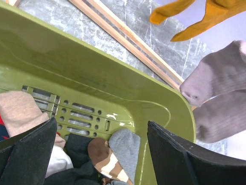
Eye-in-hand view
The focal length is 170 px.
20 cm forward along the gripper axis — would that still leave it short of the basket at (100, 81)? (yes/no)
no
